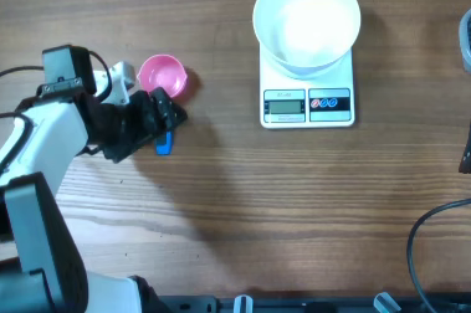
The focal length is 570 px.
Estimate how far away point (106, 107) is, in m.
0.76
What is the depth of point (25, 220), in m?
0.44
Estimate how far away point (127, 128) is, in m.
0.78
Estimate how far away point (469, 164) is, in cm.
69.4
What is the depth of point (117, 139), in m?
0.78
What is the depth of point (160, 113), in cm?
81.6
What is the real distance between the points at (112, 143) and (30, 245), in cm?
34.2
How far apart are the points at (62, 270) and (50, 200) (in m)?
0.06
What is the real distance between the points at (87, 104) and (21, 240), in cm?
24.2
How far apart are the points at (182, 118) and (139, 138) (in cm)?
8.5
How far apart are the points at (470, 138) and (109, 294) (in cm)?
47.6
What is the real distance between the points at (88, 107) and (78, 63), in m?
0.10
